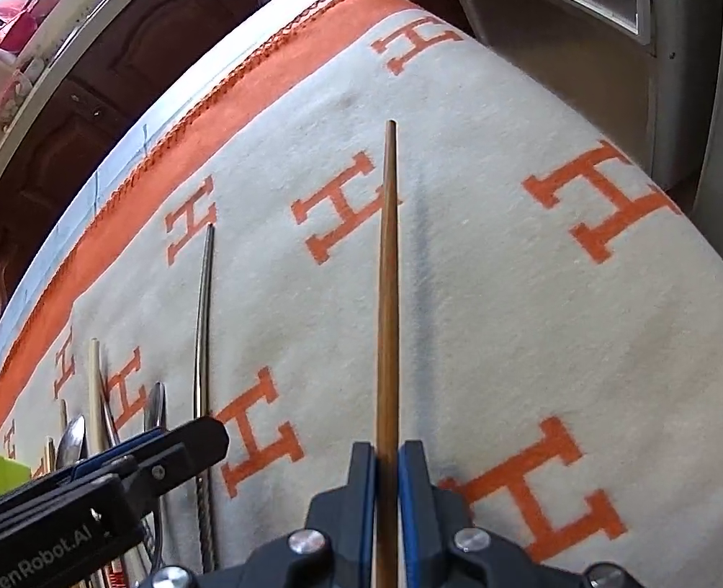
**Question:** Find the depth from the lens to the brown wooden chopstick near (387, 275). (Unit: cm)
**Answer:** 15.4

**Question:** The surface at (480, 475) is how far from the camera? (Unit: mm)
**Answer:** 128

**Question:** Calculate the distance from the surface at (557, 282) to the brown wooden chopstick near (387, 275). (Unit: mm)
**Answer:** 59

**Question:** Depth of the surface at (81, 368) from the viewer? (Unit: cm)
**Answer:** 28.3

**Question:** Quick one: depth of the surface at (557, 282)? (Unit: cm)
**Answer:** 13.9

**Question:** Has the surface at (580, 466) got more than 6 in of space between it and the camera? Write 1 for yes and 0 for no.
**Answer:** 0

